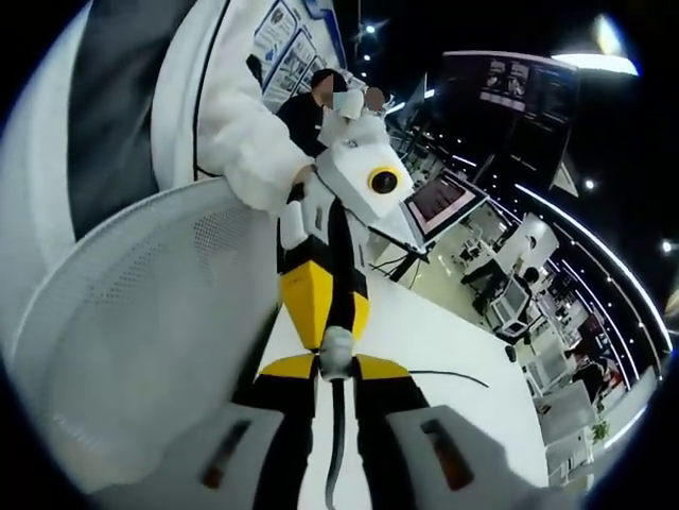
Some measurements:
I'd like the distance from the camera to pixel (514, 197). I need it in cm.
Maybe 428cm.
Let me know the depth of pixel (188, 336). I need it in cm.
Roughly 18cm from the viewpoint.
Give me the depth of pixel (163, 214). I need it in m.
0.14m, roughly.
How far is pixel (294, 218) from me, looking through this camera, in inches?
About 6in from the camera.
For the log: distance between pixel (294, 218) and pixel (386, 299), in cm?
Around 51cm.
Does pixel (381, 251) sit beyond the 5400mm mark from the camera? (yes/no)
no
